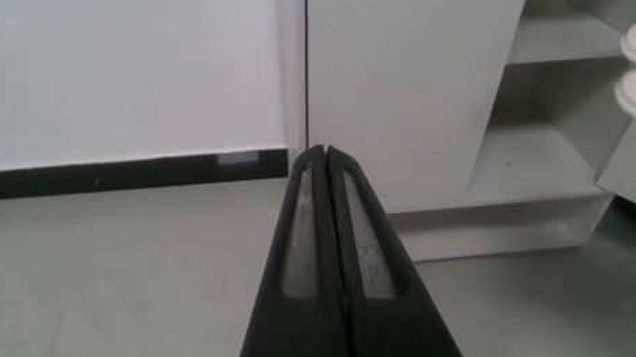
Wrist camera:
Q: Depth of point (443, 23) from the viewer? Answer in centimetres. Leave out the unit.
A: 47.6
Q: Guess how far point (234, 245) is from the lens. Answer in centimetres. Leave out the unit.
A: 75.6
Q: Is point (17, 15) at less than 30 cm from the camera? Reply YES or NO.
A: NO
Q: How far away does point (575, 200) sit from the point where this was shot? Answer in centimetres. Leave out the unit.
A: 72.3
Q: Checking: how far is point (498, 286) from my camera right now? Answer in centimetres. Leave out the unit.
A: 72.8
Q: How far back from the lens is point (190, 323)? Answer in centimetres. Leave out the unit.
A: 65.3
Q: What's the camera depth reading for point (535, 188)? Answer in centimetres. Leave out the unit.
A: 68.7
